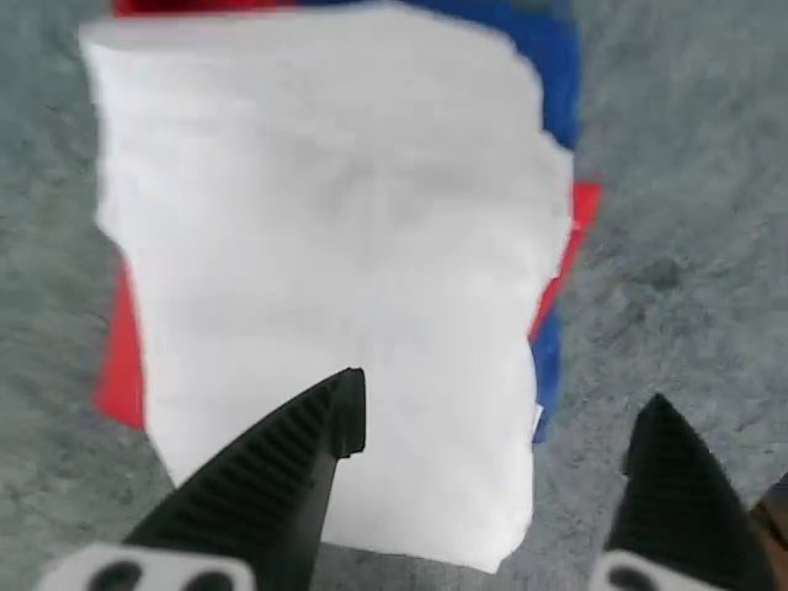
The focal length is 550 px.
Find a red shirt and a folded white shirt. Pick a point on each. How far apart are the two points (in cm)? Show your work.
Red shirt: pixel (118, 356), depth ≈ 21.3 cm
Folded white shirt: pixel (334, 259), depth ≈ 18.1 cm
Difference in the image plane ≈ 9.3 cm
Depth difference = 21.3 - 18.1 = 3.2 cm
Distance = sqrt(difference in the image plane^2 + depth difference^2) = sqrt(9.3^2 + 3.2^2) = 9.8 cm
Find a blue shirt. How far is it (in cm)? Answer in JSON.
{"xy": [548, 75], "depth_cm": 19.7}
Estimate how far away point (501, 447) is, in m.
0.18
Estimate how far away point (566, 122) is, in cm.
20.2
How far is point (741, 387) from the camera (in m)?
0.23
